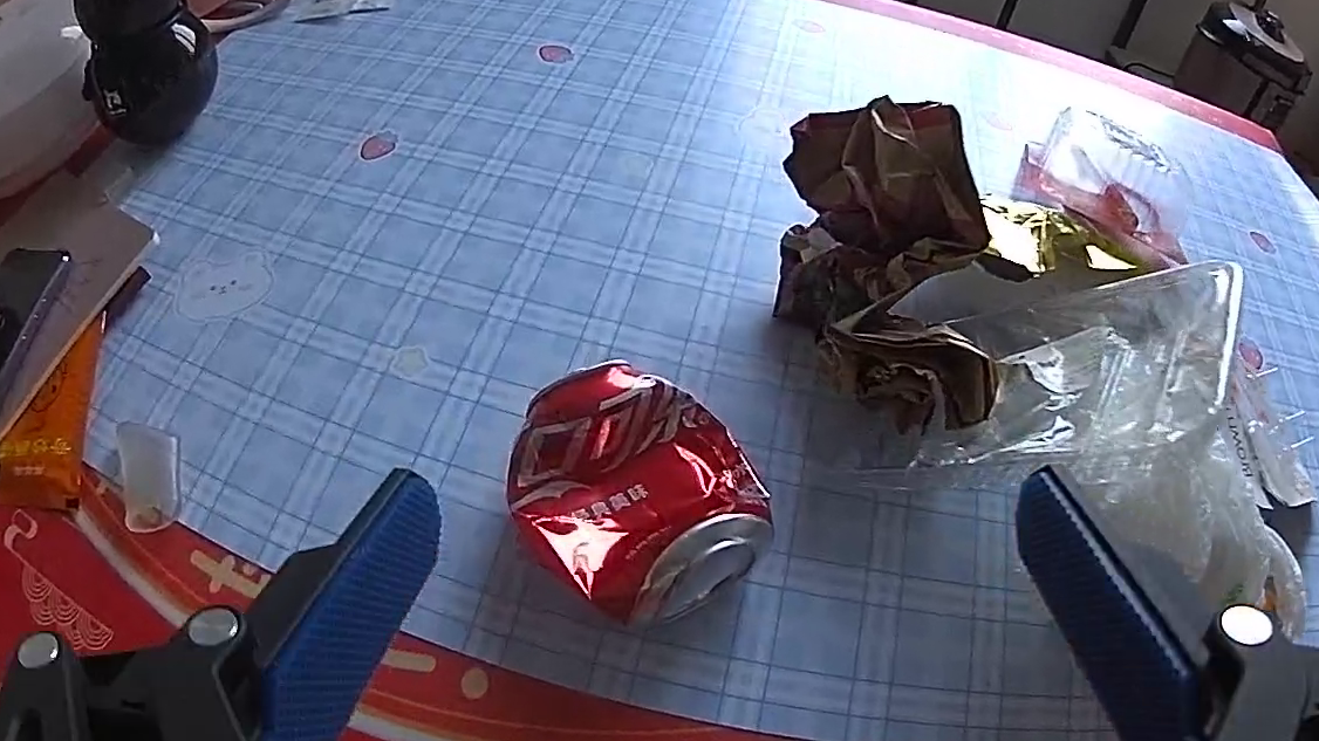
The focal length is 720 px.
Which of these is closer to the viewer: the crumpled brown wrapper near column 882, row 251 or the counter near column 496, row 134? The crumpled brown wrapper.
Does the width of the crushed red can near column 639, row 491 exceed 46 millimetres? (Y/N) Y.
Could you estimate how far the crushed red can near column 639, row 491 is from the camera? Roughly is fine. Around 28 centimetres.
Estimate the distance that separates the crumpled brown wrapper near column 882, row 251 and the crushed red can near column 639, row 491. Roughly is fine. Around 16 centimetres.
